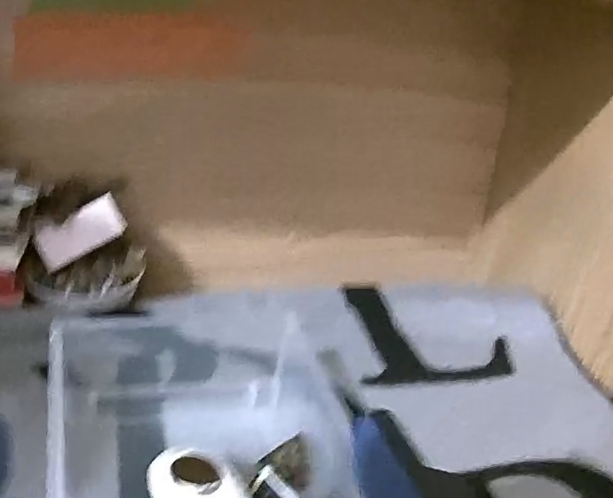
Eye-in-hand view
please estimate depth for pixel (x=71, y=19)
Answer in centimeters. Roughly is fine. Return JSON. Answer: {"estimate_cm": 41}
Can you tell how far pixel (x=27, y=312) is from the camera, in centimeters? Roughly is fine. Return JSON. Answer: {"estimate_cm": 39}
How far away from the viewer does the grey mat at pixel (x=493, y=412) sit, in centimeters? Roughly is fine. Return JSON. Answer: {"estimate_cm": 43}
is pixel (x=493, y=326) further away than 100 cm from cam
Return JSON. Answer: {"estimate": false}
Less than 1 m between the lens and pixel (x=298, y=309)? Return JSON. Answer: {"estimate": true}
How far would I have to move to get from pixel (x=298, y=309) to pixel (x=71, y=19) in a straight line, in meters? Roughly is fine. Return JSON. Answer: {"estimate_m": 0.34}
